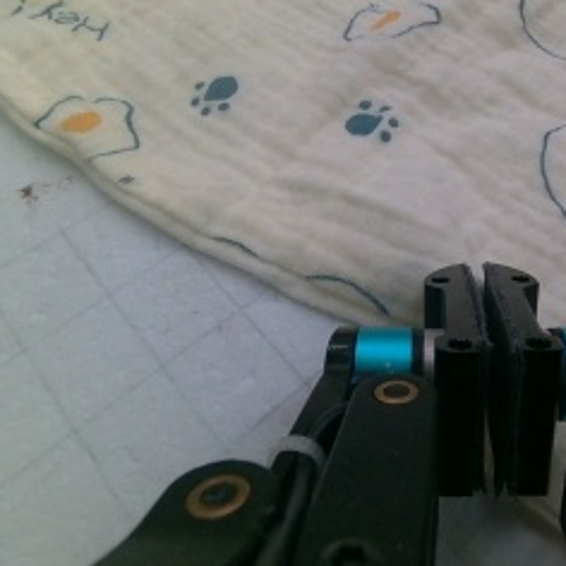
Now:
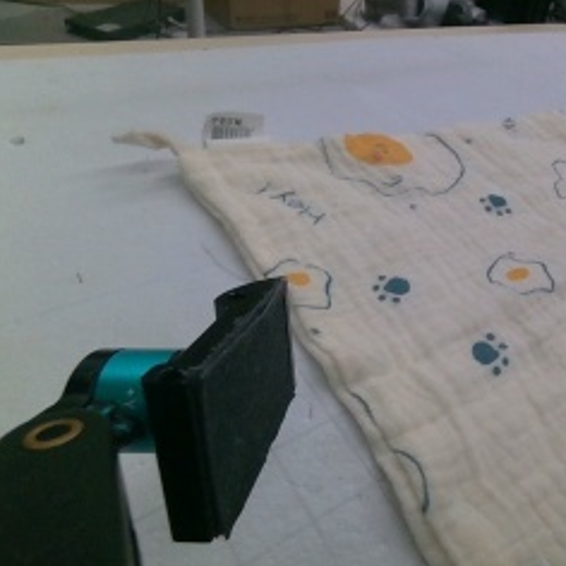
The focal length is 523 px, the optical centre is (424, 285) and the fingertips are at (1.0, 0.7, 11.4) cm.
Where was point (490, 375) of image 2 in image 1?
[378, 143]
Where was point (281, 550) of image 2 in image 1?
[124, 404]
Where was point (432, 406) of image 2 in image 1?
[320, 204]
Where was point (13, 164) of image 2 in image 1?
out of view
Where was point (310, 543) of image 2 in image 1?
[159, 391]
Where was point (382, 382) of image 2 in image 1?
[244, 208]
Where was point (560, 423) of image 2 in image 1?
[485, 163]
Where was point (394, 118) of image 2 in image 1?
out of view
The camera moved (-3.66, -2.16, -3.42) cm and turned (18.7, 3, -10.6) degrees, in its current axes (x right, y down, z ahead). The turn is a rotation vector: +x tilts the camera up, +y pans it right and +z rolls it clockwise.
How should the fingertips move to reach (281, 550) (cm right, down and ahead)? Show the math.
In image 1: (124, 404)
Lens distortion: small
Without the rotation = (124, 404) rotated by (-18.7, -3, 10.6) degrees = (9, 539)
Disparity in x = 9 - 281 = -272 px
Pixels from centre = 9 - 424 = -415 px
Depth = (focal length * move right - pixels from centre * move ahead) / disparity = (523 * (-3.66) - (-415) * (-3.42)) / (-272) = (-1914.18 - 1419.3) / (-272) = -3333.48 / (-272) = 12.3 cm
Right of the camera = (x - centre x) * depth / focal length = (281 - 424) * 12.3 / 523 = -3.4 cm
Down from the camera = (y - centre y) * depth / focal length = (550 - 285) * 12.3 / 523 = 6.2 cm
Offset = (right, down, depth) - fingertips = (-3.4, 6.2, 12.3) - (1.0, 0.7, 11.4) = (-4.4, 5.5, 0.9) cm
Between the fingers? no
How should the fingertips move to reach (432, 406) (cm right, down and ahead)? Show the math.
In image 1: (320, 204)
Lens distortion: small
Without the rotation = (320, 204) rotated by (-18.7, -3, 10.6) degrees = (292, 355)
Disparity in x = 292 - 432 = -140 px
Pixels from centre = 292 - 424 = -132 px
Depth = (focal length * move right - pixels from centre * move ahead) / disparity = (523 * (-3.66) - (-132) * (-3.42)) / (-140) = (-1914.18 - 451.44) / (-140) = -2365.62 / (-140) = 16.9 cm
Right of the camera = (x - centre x) * depth / focal length = (432 - 424) * 16.9 / 523 = 0.3 cm
Down from the camera = (y - centre y) * depth / focal length = (406 - 285) * 16.9 / 523 = 3.9 cm
Offset = (right, down, depth) - fingertips = (0.3, 3.9, 16.9) - (1.0, 0.7, 11.4) = (-0.7, 3.2, 5.5) cm
Between the fingers? no
